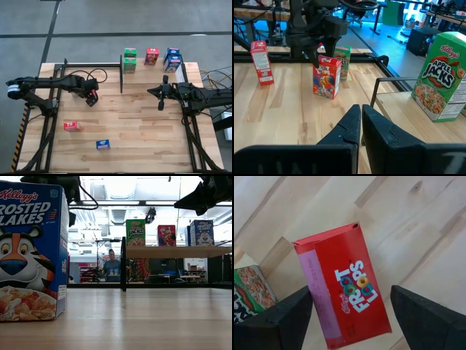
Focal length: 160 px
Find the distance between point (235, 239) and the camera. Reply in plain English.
The camera's distance to point (235, 239) comes out to 0.205 m.
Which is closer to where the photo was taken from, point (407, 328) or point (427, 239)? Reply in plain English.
Comparing point (407, 328) with point (427, 239), the nearer to the camera is point (407, 328).
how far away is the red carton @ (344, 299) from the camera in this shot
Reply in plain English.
The depth of the red carton @ (344, 299) is 0.094 m.
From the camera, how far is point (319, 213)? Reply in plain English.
Point (319, 213) appears at a camera distance of 0.206 m.
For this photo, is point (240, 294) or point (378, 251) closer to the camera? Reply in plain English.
In this photo, of point (240, 294) and point (378, 251), the one closer to the camera is point (240, 294).
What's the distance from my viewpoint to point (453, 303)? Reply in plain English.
The camera's distance to point (453, 303) comes out to 0.229 m.
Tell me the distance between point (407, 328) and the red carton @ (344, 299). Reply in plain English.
The real-world distance between point (407, 328) and the red carton @ (344, 299) is approximately 0.038 m.
